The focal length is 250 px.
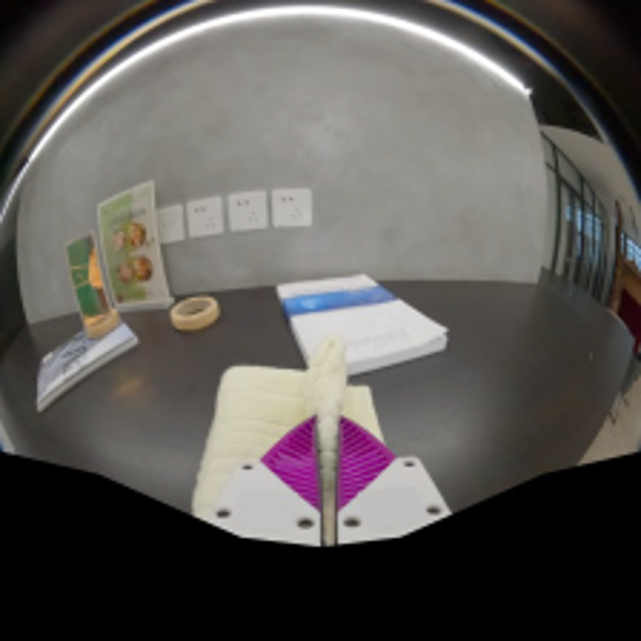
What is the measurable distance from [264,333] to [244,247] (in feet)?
0.815

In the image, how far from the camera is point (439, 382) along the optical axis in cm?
29.6

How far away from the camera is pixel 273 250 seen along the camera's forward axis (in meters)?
0.563

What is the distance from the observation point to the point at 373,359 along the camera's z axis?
0.319 metres

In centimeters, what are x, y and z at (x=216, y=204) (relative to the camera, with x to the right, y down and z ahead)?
(-23.9, -26.3, 49.2)

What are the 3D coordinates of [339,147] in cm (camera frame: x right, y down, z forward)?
(4.1, -39.3, 47.1)

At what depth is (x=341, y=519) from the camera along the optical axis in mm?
63

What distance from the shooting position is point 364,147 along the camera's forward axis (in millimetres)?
476

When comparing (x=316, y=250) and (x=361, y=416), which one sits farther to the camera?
(x=316, y=250)

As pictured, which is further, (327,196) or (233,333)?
(327,196)

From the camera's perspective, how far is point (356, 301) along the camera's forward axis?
46.3 cm

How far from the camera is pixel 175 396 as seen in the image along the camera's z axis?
0.905ft

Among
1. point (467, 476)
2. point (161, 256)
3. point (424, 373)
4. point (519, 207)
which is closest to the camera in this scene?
point (467, 476)

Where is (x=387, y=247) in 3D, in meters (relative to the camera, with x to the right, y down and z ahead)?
(0.167, -0.181, 0.595)

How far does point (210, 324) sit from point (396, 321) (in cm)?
33.7

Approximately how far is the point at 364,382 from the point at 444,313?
0.896 feet

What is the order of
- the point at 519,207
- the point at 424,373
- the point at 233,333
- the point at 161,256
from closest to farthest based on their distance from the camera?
1. the point at 424,373
2. the point at 233,333
3. the point at 161,256
4. the point at 519,207

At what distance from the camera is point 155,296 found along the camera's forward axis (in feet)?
1.692

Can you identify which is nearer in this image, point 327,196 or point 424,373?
point 424,373

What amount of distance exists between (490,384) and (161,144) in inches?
32.16

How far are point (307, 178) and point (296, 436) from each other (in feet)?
1.754

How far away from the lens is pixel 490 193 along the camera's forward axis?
1.789 feet

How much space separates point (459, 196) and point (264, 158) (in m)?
0.512
